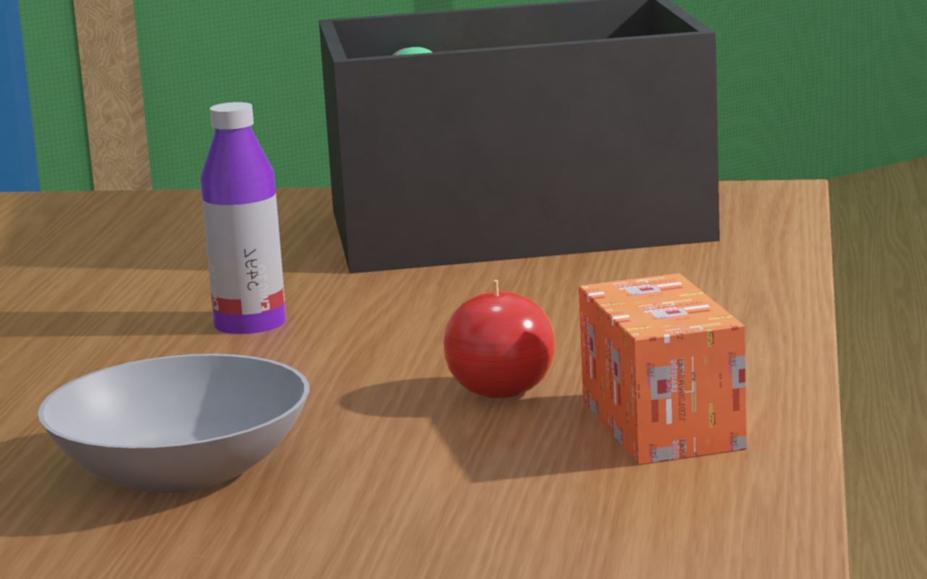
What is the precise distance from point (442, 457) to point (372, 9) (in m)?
3.293

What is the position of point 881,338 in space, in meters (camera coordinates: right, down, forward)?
(0.818, 0.096, 4.115)

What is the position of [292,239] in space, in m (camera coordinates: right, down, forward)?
(-0.144, -0.042, 1.772)

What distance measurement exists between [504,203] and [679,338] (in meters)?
0.453

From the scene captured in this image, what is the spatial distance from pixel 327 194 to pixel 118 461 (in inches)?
28.96

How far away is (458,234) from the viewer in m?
1.666

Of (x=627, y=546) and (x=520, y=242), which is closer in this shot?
(x=627, y=546)

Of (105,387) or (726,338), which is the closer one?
(726,338)

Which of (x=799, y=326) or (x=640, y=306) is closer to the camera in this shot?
(x=640, y=306)

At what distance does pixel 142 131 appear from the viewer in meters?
4.219

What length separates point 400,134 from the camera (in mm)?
1637

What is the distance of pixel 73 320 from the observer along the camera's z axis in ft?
5.199

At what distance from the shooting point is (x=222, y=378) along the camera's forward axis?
1.339 m

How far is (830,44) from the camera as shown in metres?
5.216

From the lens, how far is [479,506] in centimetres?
120.1

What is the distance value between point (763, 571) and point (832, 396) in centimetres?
26.6

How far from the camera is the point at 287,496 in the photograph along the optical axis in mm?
1231

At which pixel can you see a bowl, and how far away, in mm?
(174,417), 1331 mm
